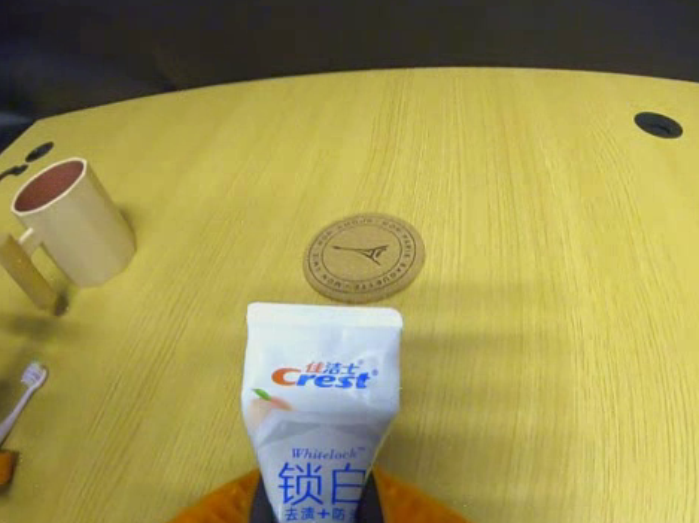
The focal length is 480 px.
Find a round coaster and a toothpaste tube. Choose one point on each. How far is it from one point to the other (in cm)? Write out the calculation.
Round coaster: at (364, 251), depth ≈ 35.4 cm
Toothpaste tube: at (325, 350), depth ≈ 12.9 cm
Difference across the image ≈ 5.9 cm
Depth difference = 35.4 - 12.9 = 22.5 cm
Straight-line distance = √(difference across the image² + depth difference²) = √(5.9² + 22.5²) = 23.3 cm
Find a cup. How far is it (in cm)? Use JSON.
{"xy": [73, 221], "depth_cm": 35.6}
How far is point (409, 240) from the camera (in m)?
0.350
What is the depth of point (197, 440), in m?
0.276
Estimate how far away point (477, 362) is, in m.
0.268
